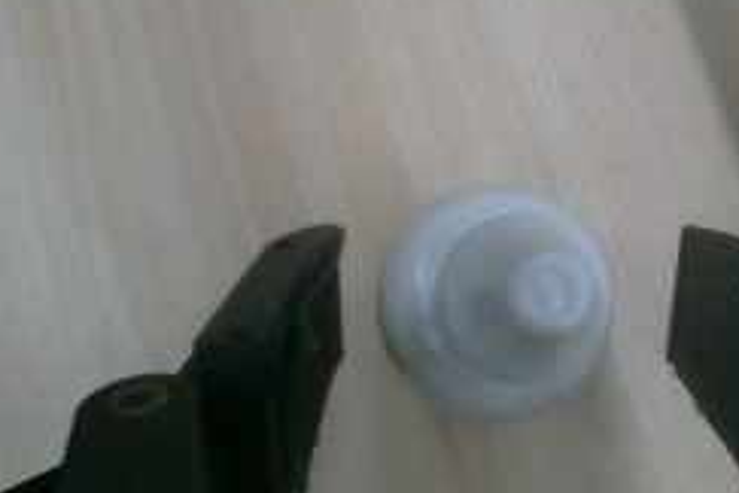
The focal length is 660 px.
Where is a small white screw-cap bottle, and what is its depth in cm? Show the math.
Location: (488, 357)
Edge pixels: (381, 301), (612, 301)
Size in the image = 612 − 381 = 231 px
Real size ≈ 4.6 cm
Distance = focal length × real size / size in the image = 660 × 4.6 / 231 = 13.1 cm
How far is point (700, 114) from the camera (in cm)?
13.8
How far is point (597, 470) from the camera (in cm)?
13.0
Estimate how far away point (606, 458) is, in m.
0.130
